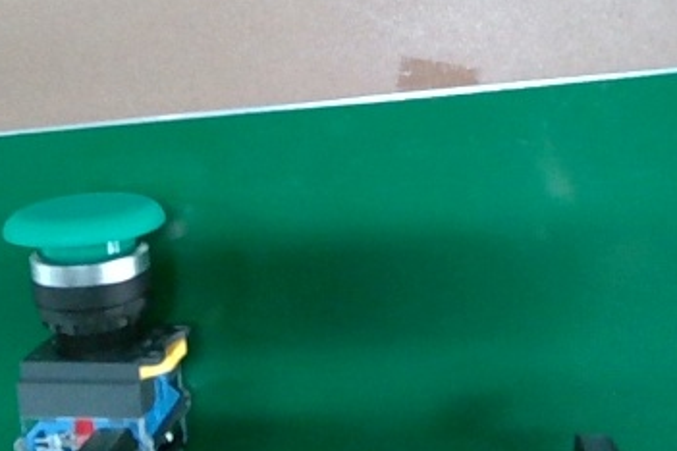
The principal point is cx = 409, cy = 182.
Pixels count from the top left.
1. Estimate where the green-capped button is relative to the camera in 3D, returning x, y, z in cm with axes x right, y down, z forward.
[-8.1, 1.2, 19.4]
